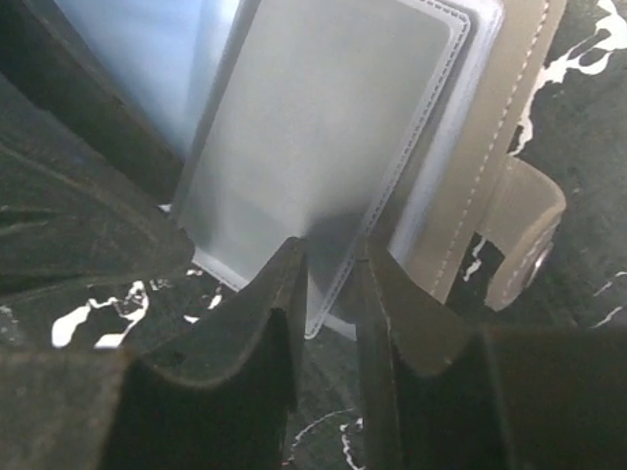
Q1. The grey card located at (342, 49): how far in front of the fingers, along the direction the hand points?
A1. 1.3 inches

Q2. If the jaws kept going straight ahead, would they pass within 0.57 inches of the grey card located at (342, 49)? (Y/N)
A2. N

